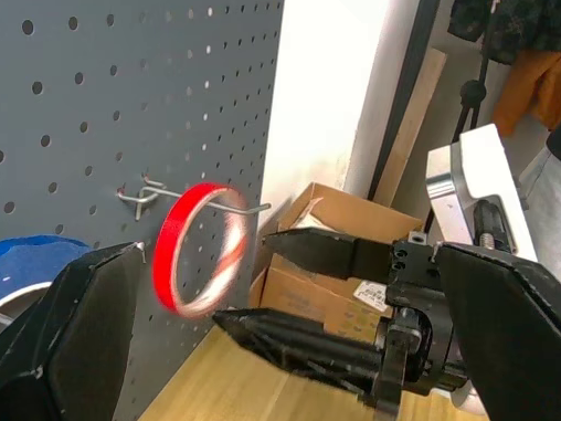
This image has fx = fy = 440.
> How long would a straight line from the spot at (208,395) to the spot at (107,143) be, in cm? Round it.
About 24 cm.
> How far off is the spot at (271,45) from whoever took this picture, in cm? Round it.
About 39 cm.
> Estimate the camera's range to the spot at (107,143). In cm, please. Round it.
About 24 cm.
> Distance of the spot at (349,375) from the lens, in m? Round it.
About 0.18 m.
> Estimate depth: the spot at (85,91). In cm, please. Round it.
About 22 cm.
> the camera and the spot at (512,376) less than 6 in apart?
Yes.
